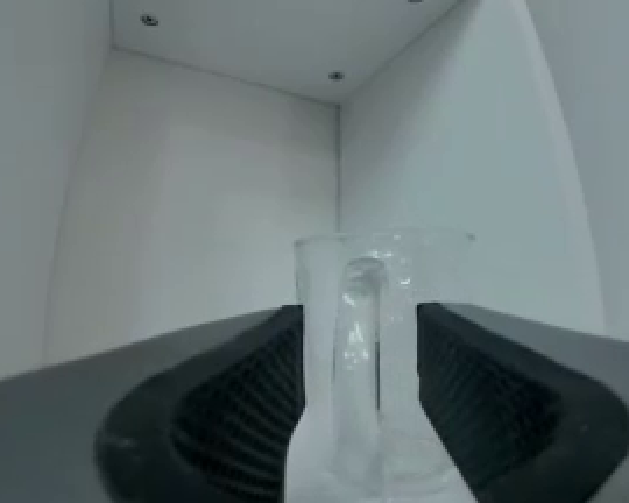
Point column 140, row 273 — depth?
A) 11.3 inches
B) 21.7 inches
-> A
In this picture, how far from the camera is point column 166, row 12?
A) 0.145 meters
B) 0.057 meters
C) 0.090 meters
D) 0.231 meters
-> D
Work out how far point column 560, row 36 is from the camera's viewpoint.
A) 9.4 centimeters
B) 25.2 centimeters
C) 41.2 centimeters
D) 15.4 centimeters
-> C
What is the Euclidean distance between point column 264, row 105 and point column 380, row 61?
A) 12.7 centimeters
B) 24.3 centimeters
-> A
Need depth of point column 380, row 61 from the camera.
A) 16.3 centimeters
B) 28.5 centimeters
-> B
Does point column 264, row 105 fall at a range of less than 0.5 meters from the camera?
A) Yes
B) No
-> A
